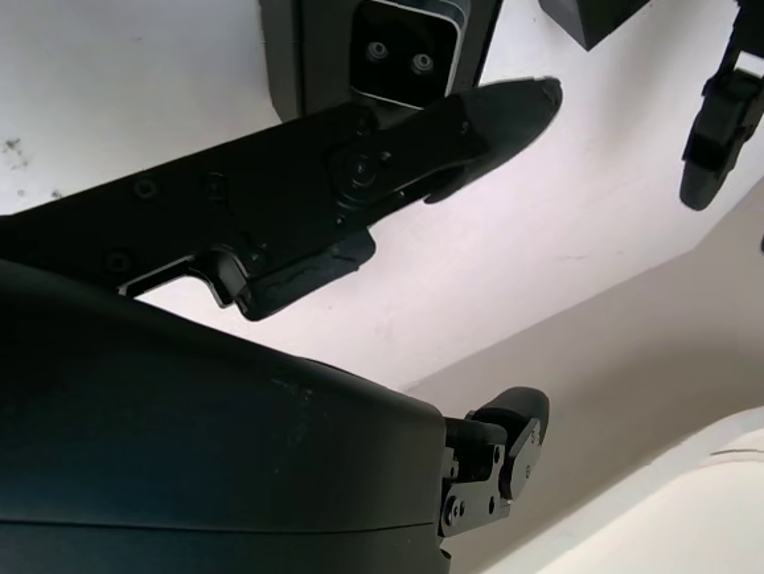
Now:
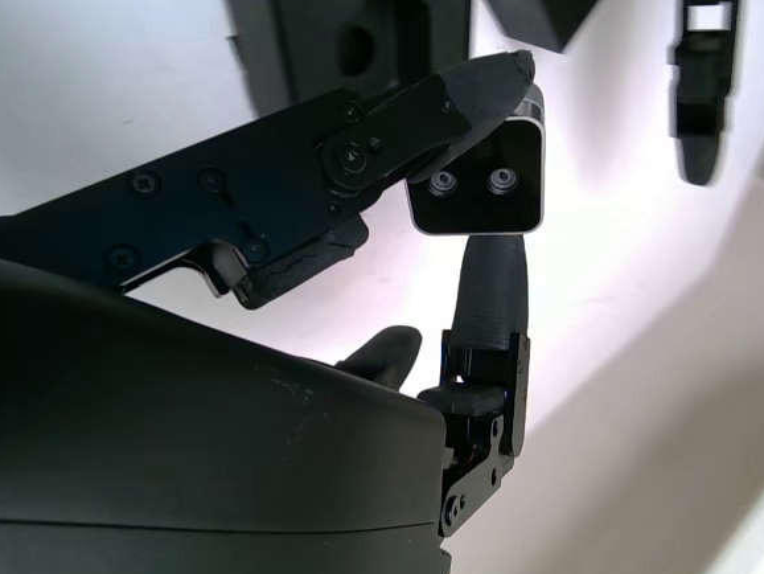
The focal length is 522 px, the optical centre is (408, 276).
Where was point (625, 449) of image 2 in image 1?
[562, 385]
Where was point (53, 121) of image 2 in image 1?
[64, 27]
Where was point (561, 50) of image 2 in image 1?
[589, 49]
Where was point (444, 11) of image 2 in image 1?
[471, 0]
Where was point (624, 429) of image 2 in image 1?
[567, 368]
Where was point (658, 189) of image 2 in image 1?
[665, 174]
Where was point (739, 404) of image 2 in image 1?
[676, 375]
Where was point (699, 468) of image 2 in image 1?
[619, 419]
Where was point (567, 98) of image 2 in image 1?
[594, 77]
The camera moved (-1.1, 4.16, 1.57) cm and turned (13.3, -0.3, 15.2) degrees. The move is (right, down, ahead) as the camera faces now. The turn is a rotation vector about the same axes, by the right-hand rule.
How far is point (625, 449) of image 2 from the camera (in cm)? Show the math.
Match in image 1: (562, 385)
Lens distortion: small
With the camera's turn undone = (562, 385) rotated by (-13.3, 0.3, -15.2) degrees = (617, 469)
Shift in y = 469 − 449 = 20 px
Pixels from centre = 469 − 276 = 193 px
Depth = (focal length × move down − pixels from centre × move ahead) ÷ shift = (522 × 4.16 − 193 × 1.57) ÷ 20 = (2171.52 − 303.01) ÷ 20 = 1868.51 ÷ 20 = 93.4 cm
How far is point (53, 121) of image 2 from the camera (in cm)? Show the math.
Match in image 1: (64, 27)
Lens distortion: small
With the camera's turn undone = (64, 27) rotated by (-13.3, 0.3, -15.2) degrees = (53, 252)
Shift in y = 252 − 121 = 131 px
Pixels from centre = 252 − 276 = -24 px
Depth = (focal length × move down − pixels from centre × move ahead) ÷ shift = (522 × 4.16 − (-24) × 1.57) ÷ 131 = (2171.52 − (-37.68)) ÷ 131 = 2209.2 ÷ 131 = 16.9 cm
